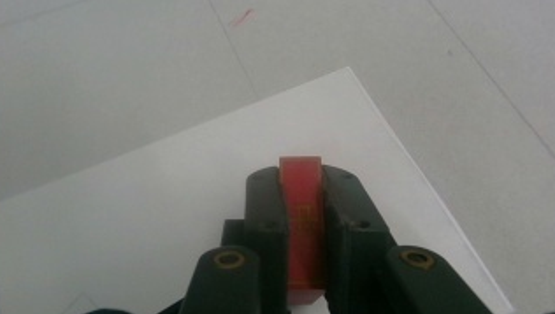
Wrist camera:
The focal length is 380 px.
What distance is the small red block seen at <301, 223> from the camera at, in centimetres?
9 cm
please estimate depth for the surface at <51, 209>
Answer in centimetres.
13 cm
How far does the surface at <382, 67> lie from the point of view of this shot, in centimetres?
16 cm
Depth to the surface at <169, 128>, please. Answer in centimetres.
15 cm
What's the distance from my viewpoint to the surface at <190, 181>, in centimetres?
14 cm
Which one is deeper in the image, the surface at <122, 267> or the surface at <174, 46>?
The surface at <174, 46>
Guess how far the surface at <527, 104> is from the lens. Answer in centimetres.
16 cm
